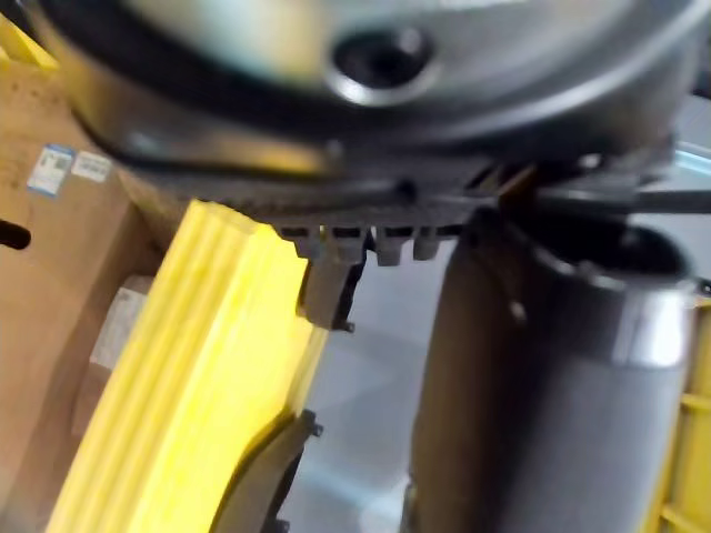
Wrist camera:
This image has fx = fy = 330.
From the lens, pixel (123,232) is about 38.8 cm away.
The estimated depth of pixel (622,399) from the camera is 5.0 cm.
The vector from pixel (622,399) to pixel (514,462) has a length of 1.9 cm.
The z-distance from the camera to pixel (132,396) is 17.8 cm.
